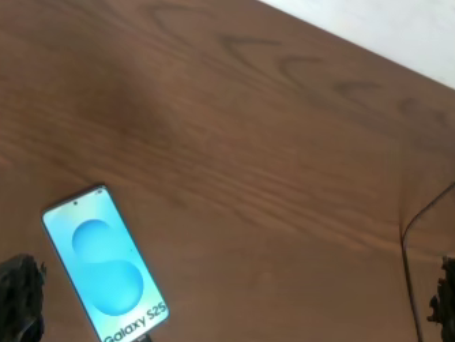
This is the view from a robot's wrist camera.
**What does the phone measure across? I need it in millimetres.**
66 millimetres

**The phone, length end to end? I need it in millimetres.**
147 millimetres

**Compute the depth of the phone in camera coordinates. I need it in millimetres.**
424 millimetres

